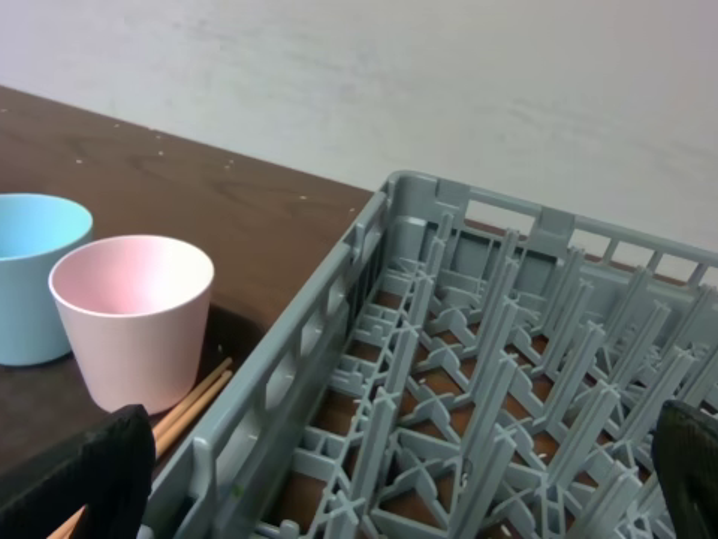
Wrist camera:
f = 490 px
> If I drag the pinkish-white cup @ (x=130, y=283) straight away from the light-blue cup @ (x=3, y=234), which way does it move in the image, right or left?
Right
> Supposing the image were spun a quarter turn four times, would the pinkish-white cup @ (x=130, y=283) lie to the left or right of the light-blue cup @ (x=3, y=234)?
Right
